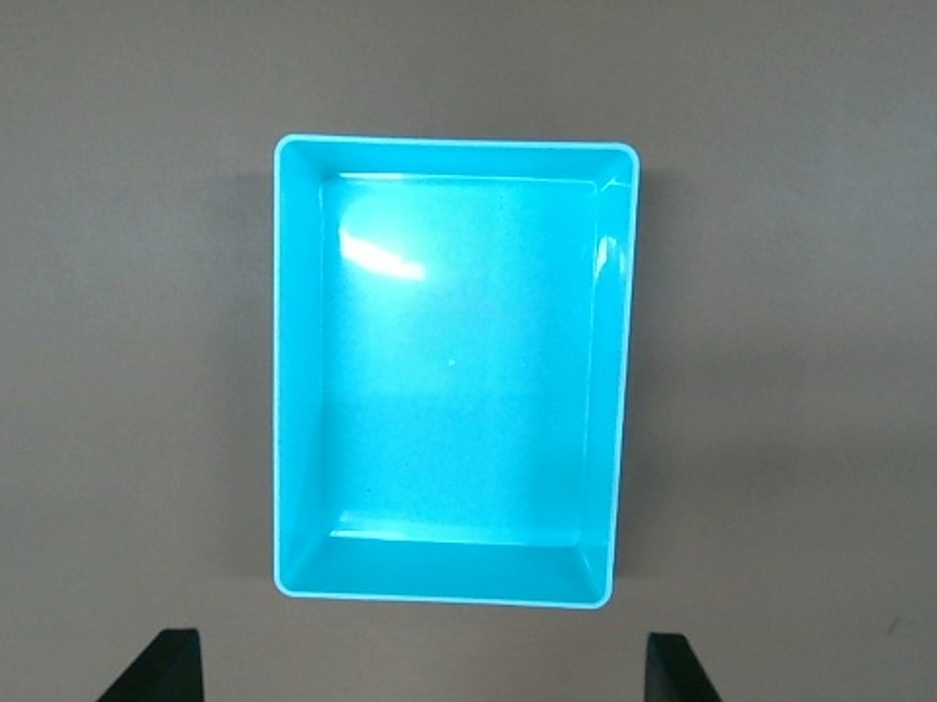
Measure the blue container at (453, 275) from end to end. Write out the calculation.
Real span ≈ 32.4 cm
Endpoints: (444, 599), (457, 140)
Span in pixels = √((457 − 444)² + (599 − 140)²) = 459 px
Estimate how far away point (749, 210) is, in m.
0.60
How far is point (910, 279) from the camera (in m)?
0.60
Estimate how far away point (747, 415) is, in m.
0.62
